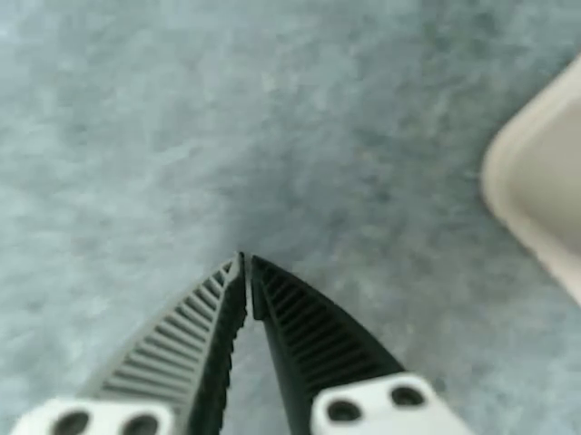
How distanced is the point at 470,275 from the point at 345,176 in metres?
0.054

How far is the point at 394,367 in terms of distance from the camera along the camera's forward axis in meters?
0.084

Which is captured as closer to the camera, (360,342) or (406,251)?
(360,342)

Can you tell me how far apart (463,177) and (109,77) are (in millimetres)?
109

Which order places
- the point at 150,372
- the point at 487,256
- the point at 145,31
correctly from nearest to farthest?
the point at 150,372, the point at 145,31, the point at 487,256

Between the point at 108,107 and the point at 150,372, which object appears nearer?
the point at 150,372

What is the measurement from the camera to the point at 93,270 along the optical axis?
0.133 meters

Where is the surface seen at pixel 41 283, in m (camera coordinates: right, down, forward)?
(-0.081, 0.021, 0.133)

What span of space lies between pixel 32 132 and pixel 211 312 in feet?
0.249

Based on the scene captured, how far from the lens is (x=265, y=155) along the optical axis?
0.125m

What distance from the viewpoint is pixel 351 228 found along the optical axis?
13.2 cm

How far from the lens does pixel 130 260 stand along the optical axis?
13.3 centimetres

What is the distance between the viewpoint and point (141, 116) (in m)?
0.120

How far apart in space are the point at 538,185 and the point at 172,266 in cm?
11.6

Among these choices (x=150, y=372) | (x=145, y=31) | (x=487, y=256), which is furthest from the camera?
(x=487, y=256)

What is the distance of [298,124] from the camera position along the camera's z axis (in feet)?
0.402

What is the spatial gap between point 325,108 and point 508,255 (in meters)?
0.076

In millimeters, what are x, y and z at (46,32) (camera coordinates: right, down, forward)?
(-66, -51, 112)

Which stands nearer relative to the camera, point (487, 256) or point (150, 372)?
point (150, 372)

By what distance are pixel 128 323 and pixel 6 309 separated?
4.0 centimetres

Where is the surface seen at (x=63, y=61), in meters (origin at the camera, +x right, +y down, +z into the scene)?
(-0.063, -0.044, 0.115)

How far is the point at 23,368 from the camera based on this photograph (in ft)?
0.466

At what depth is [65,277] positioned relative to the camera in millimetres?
133
